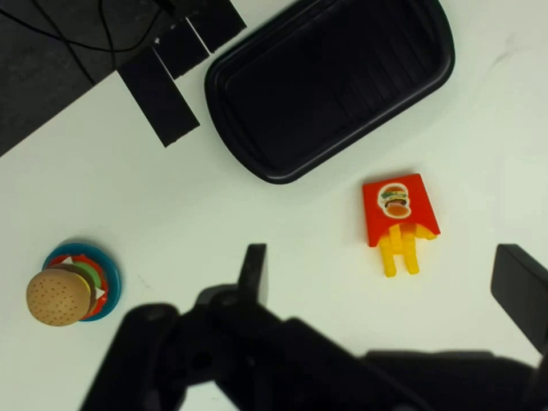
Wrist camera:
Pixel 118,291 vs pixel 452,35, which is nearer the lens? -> pixel 452,35
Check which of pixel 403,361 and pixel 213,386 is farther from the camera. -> pixel 213,386
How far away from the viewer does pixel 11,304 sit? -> 54.9 cm
